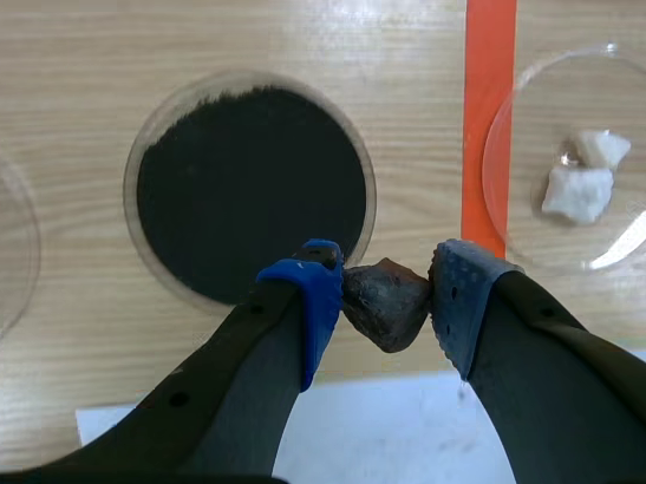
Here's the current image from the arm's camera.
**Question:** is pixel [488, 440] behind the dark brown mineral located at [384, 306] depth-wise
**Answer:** Yep

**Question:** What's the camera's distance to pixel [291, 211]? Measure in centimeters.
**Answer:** Estimated at 18.0cm.

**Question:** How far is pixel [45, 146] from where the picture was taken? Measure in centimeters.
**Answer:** Depth: 17.2cm.

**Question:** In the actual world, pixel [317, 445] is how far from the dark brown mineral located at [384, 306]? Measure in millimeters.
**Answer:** Roughly 96mm.

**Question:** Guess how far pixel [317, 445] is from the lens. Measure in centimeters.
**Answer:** I'd estimate 20.0cm.

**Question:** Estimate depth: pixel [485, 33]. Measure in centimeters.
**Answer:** I'd estimate 18.0cm.

